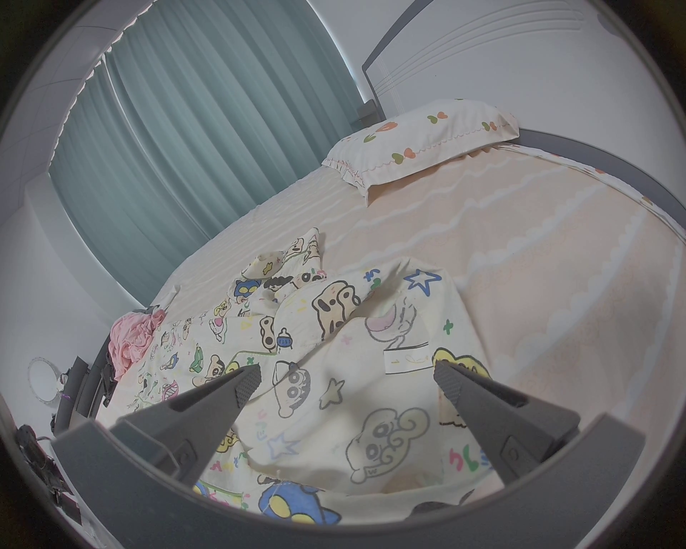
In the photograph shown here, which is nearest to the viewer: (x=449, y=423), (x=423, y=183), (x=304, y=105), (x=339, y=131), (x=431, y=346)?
(x=449, y=423)

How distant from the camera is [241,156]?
1.109m

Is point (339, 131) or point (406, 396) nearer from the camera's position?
point (406, 396)

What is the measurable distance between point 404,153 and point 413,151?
0.019m

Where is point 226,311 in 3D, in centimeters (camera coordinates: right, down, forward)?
(-17.0, 5.3, 24.0)

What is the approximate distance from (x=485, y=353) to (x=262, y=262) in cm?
27.8

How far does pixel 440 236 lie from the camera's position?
0.586ft

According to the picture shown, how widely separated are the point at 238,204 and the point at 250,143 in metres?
0.484

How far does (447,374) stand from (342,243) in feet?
0.675

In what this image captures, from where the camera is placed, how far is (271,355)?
152mm

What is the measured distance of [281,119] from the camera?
1022mm

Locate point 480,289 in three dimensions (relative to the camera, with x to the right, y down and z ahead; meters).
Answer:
(0.104, 0.010, 0.119)

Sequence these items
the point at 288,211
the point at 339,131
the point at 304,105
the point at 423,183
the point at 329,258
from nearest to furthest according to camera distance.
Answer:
the point at 329,258 < the point at 423,183 < the point at 288,211 < the point at 304,105 < the point at 339,131

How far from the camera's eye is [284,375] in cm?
14.0

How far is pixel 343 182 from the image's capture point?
0.475 metres

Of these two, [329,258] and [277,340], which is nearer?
[277,340]

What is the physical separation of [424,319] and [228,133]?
1.618m

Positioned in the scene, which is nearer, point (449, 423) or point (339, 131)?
point (449, 423)

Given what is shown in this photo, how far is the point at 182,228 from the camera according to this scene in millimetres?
1309

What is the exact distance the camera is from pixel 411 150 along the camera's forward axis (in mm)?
284

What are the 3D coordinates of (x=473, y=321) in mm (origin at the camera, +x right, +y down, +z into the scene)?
(89, 31, 107)

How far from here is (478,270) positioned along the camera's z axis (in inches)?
5.11

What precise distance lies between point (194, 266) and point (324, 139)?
123.5 centimetres
